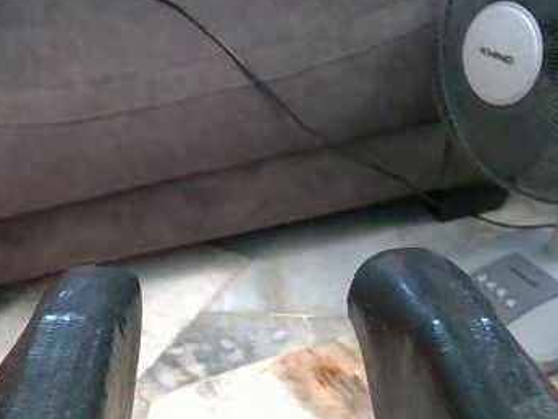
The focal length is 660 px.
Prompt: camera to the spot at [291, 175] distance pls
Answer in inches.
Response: approximately 37.3 in

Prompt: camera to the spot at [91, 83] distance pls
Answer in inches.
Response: approximately 30.9 in

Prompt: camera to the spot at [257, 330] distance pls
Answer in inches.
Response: approximately 36.4 in

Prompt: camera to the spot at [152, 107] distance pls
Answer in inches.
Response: approximately 31.8 in

